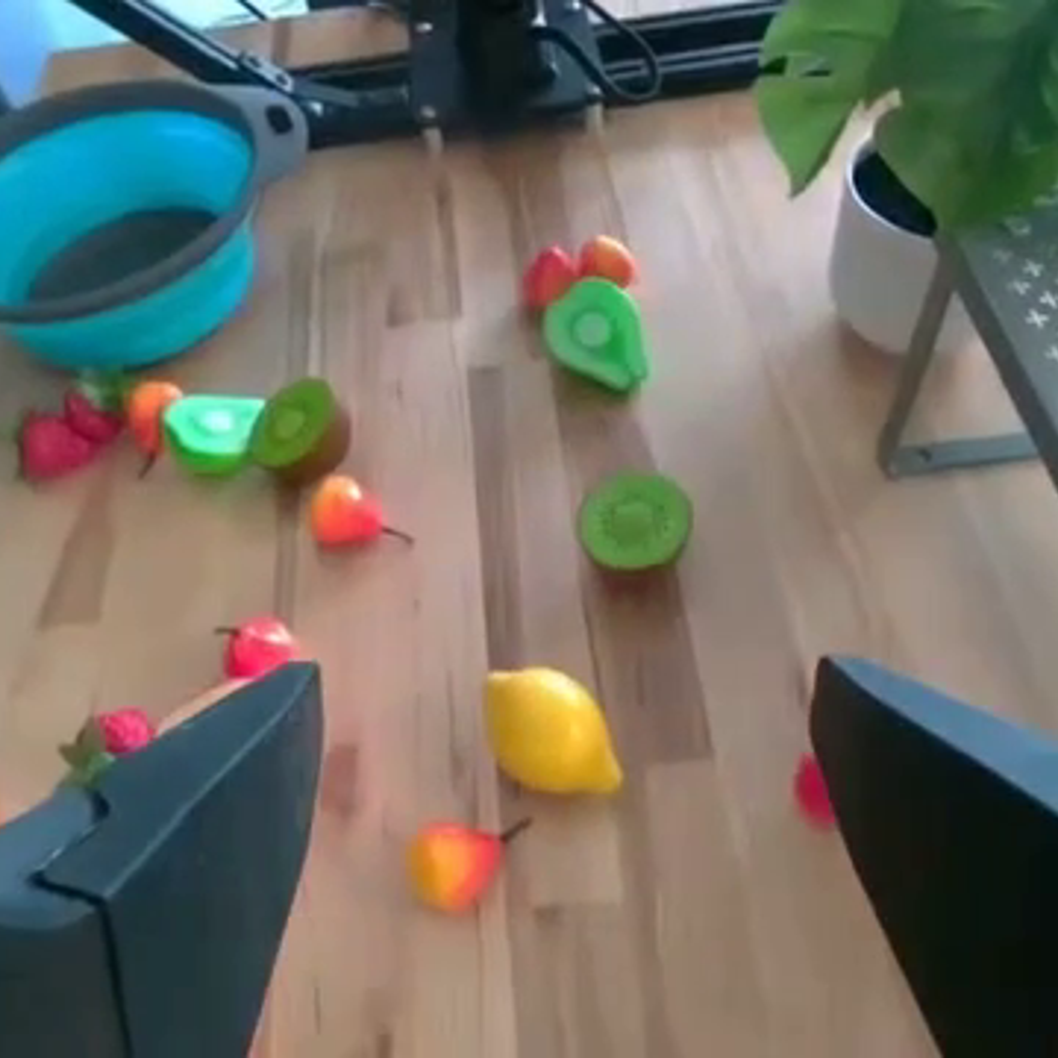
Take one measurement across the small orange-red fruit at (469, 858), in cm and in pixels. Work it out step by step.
True size ~ 2.8 cm
Endpoints: (468, 827), (473, 907)
Size in pixels = sqrt((473 - 468)**2 + (907 - 827)**2) = 80 px
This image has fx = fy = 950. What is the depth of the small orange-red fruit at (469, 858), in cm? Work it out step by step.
Distance from the camera = focal length * true size / size in pixels = 950 * 2.8 / 80 = 33.2 cm
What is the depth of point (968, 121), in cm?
31.7
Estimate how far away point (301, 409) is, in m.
0.463
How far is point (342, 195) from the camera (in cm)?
61.2
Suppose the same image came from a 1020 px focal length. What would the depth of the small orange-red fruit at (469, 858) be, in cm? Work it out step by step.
Distance from the camera = focal length * true size / size in pixels = 1020 * 2.8 / 80 = 35.7 cm
